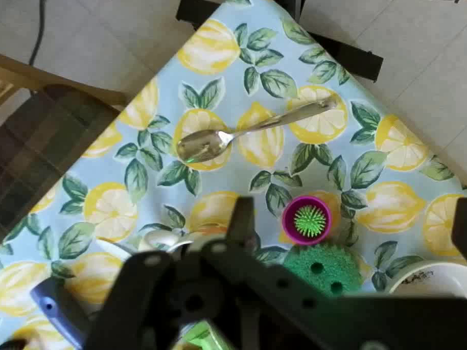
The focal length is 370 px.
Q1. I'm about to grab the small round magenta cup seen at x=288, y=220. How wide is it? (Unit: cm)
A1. It measures about 6.0 cm.

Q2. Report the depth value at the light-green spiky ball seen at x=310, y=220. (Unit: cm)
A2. Approximately 46.0 cm.

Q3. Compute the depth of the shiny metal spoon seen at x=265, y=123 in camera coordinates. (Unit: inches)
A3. 18.8 in.

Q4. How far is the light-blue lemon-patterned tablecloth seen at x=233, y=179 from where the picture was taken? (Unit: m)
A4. It's roughly 0.487 m from the lens.

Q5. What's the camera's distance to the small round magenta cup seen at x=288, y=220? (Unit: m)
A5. The small round magenta cup seen at x=288, y=220 sits about 0.462 m away.

